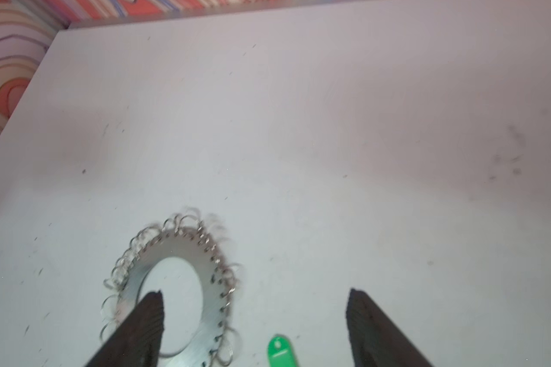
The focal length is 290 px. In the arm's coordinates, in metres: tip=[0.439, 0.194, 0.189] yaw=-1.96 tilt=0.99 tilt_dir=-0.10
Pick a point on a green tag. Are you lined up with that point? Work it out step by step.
Green tag: pixel (281, 354)
Spot straight below the gripper: (339, 303)
Error right in the image: about -0.052 m
Error up in the image: about -0.036 m
Image right, in the arm's axes = (cos(yaw), sin(yaw)) = (cos(-1.96), sin(-1.96)) = (-0.379, -0.925)
Image up, in the arm's axes = (-sin(yaw), cos(yaw)) = (0.925, -0.379)
Move = error right * image right + error up * image up = -0.052 * (-0.379, -0.925) + (-0.036) * (0.925, -0.379) = (-0.014, 0.062) m
Goal = tip + move = (0.439, 0.194) + (-0.014, 0.062) = (0.425, 0.256) m
Distance to move = sqrt((-0.014)^2 + 0.062^2) = 0.064 m
Lined up (within 0.02 m)? 0.064 >= 0.02, so no
